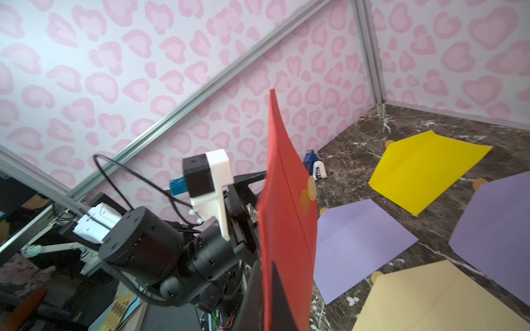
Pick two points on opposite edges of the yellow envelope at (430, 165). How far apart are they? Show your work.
Real size ≈ 14.4 cm
Edges: (406, 138), (448, 186)
Size in the image = √((448 - 406)² + (186 - 138)²) = 64 px
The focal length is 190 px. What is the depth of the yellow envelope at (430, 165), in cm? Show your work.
Depth = focal length · real size / size in the image = 190 · 14.4 / 64 = 42.8 cm
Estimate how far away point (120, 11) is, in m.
0.438
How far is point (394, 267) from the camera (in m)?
0.362
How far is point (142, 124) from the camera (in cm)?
54.3
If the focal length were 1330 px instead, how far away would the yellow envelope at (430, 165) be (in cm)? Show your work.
Depth = focal length · real size / size in the image = 1330 · 14.4 / 64 = 299.2 cm
